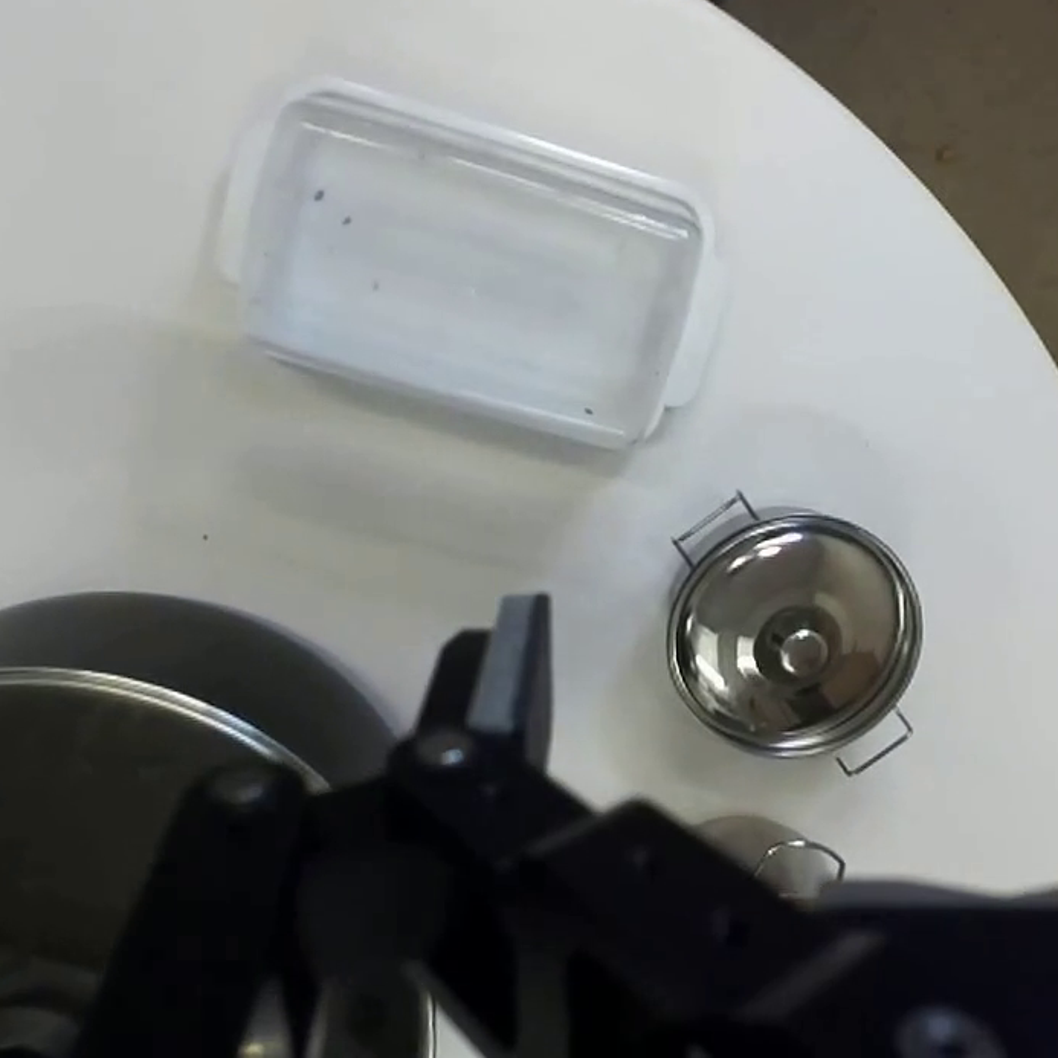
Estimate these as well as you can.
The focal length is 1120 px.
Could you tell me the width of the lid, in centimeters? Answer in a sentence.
The width of the lid is 9.8 cm.
